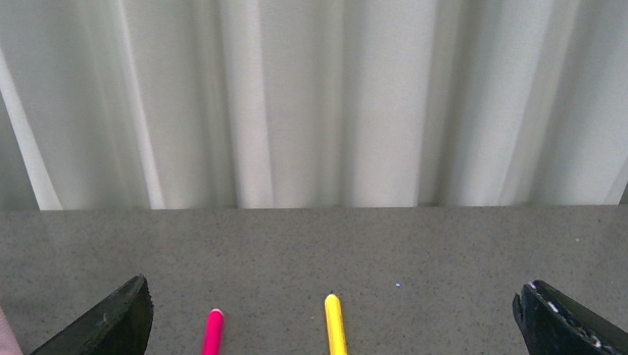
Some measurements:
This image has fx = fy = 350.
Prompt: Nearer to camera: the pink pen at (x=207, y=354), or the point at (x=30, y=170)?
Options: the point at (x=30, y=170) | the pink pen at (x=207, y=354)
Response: the pink pen at (x=207, y=354)

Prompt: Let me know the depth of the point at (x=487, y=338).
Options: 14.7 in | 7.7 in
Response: 14.7 in

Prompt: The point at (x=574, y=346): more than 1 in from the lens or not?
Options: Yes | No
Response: Yes

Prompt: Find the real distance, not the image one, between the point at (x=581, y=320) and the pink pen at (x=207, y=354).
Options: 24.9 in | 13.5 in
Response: 13.5 in

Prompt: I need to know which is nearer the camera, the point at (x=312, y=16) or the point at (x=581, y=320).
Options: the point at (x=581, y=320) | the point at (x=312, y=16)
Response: the point at (x=581, y=320)

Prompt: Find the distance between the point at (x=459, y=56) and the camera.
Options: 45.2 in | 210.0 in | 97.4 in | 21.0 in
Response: 21.0 in

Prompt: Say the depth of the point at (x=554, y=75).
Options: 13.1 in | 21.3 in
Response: 21.3 in

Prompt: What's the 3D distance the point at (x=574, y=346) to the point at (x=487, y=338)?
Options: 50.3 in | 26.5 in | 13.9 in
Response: 13.9 in

